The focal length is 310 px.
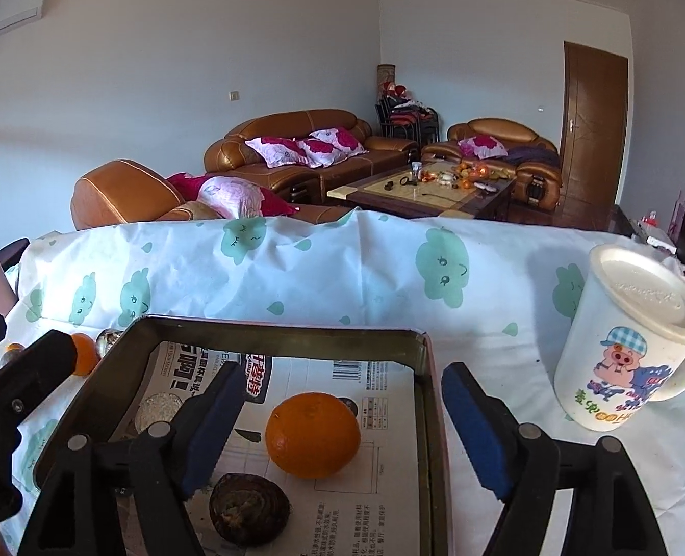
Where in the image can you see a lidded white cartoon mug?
[635,340]

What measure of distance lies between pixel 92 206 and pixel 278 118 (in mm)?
2054

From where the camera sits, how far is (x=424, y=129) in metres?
3.597

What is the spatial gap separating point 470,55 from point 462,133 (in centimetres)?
118.8

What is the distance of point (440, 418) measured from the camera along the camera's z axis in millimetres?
122

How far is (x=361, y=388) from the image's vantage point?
0.191 metres

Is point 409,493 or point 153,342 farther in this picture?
point 153,342

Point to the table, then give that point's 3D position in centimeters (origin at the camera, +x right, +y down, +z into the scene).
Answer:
[339, 263], at (-0.2, -1.1, 24.8)

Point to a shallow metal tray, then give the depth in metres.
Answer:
[283,333], 0.187 metres

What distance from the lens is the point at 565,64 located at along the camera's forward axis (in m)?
2.427

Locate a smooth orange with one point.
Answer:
[312, 434]

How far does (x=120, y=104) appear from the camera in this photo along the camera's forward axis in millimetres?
1619

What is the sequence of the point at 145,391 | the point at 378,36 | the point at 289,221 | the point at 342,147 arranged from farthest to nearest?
1. the point at 378,36
2. the point at 342,147
3. the point at 289,221
4. the point at 145,391

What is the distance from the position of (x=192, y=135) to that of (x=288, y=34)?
5.145 feet

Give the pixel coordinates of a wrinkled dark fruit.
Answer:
(250,508)

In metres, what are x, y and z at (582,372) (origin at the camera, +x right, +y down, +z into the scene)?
(0.145, 0.056, 0.142)

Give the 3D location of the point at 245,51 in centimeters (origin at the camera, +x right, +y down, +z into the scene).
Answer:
(-91.0, -213.7, 228.2)

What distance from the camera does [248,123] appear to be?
2473 mm

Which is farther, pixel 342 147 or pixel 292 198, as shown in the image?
pixel 342 147

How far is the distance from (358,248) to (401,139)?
11.748ft

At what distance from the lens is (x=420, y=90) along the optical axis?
370.8cm

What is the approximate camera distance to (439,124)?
12.450 feet
